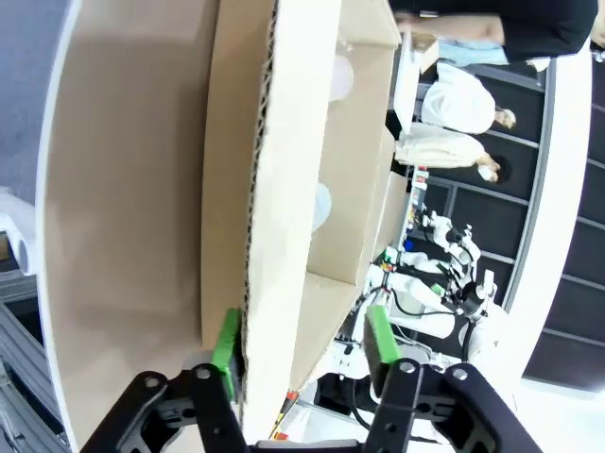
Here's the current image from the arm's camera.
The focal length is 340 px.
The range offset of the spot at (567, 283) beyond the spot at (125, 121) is 3629 mm.
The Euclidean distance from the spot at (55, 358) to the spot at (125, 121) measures 157 mm.
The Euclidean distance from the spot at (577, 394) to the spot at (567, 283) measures 1967 mm.
